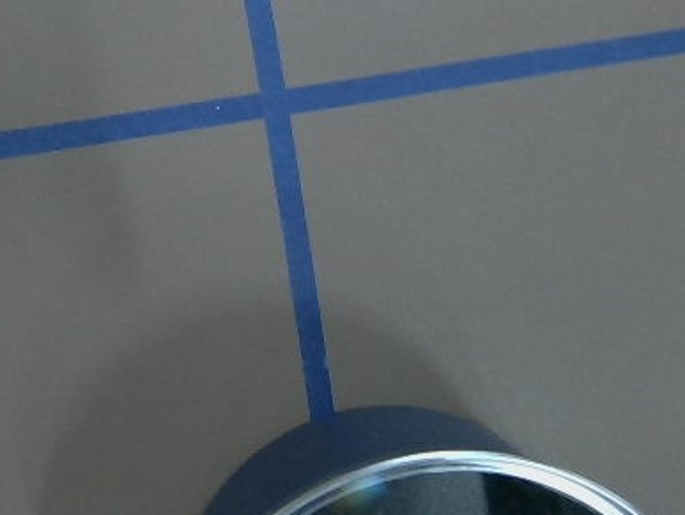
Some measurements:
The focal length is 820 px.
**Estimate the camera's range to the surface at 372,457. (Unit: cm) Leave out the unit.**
24.8

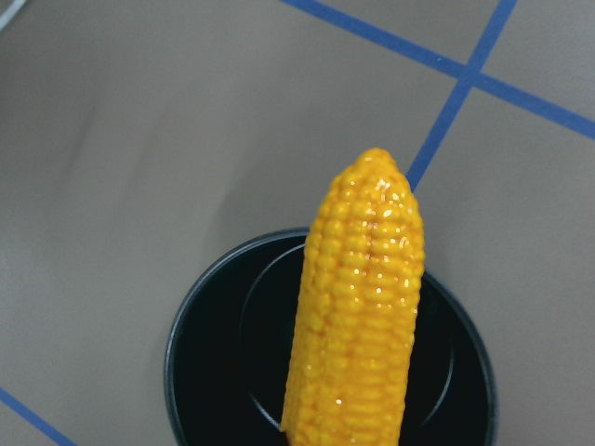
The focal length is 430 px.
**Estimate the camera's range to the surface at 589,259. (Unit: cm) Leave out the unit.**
26.6

